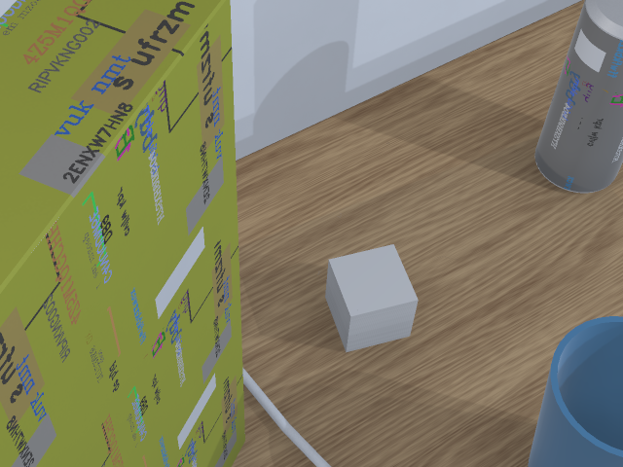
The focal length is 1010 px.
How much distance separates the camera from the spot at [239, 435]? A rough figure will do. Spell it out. fifty-one centimetres
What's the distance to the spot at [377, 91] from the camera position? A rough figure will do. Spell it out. seventy-six centimetres
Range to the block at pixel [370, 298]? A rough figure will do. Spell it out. fifty-four centimetres
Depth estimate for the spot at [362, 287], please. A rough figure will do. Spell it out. fifty-four centimetres
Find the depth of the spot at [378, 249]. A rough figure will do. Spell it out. fifty-five centimetres
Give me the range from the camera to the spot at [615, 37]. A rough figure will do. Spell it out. fifty-three centimetres
